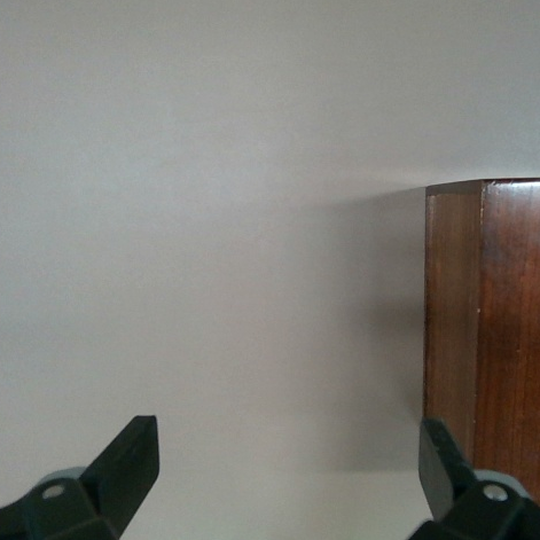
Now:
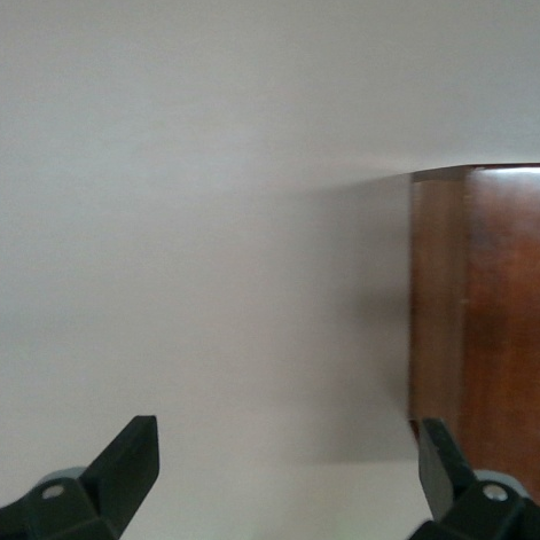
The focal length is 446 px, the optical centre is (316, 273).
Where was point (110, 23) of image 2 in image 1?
[140, 45]
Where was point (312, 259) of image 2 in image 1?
[329, 270]
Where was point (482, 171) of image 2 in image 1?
[495, 185]
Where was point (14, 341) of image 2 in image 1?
[42, 346]
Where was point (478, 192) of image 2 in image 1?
[492, 205]
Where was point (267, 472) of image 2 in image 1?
[283, 479]
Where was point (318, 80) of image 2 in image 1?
[336, 98]
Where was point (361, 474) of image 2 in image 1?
[376, 482]
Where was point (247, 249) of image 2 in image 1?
[266, 259]
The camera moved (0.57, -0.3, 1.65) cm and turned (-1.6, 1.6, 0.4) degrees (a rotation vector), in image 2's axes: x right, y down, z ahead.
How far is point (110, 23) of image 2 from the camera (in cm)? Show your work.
Same point in image 1: (140, 45)
Lens distortion: small
Corrected for the turn = (140, 45) rotated by (1.6, -1.6, -0.4) degrees = (121, 28)
Disparity in x = 121 − 110 = 11 px
Pixels from centre = 121 − 316 = -195 px
Depth = (focal length × move right − pixels from centre × move ahead) / disparity = (446 × 0.57 − (-195) × 1.65) / 11 = (254.22 − (-321.75)) / 11 = 575.97 / 11 = 52.4 cm
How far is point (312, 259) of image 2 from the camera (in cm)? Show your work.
Same point in image 1: (329, 270)
Lens distortion: small
Corrected for the turn = (329, 270) rotated by (1.6, -1.6, -0.4) degrees = (316, 257)
Disparity in x = 316 − 312 = 4 px, too small to triangulate
Estimated depth ≈ 58.3 cm
